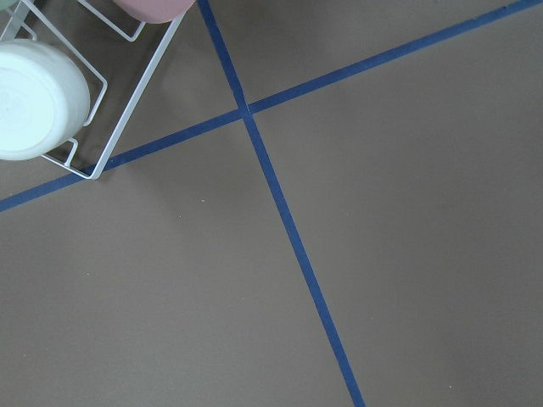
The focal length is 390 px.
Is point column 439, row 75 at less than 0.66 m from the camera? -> yep
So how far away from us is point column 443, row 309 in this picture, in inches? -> About 15.2 in.
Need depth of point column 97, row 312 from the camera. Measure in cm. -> Roughly 37.8 cm.
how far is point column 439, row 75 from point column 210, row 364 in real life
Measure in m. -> It comes to 0.355 m.
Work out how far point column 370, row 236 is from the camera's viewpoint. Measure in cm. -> Maybe 38.2 cm.
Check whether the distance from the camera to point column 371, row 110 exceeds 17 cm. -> yep
